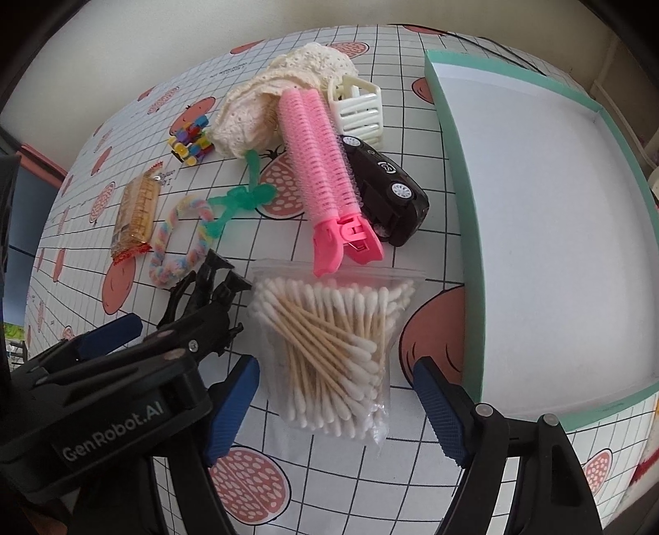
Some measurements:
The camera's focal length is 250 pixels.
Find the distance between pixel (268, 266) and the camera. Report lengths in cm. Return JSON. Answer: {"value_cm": 14.4}
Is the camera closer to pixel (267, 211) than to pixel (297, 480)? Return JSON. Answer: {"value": false}
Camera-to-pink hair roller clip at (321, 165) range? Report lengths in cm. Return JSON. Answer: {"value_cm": 10.2}
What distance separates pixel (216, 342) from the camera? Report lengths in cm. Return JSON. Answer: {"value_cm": 12.0}
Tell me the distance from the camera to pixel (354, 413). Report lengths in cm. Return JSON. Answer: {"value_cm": 11.0}
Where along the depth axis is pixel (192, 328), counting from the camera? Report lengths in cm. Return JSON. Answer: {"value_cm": 10.4}
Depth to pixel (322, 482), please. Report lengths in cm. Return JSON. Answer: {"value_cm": 11.3}
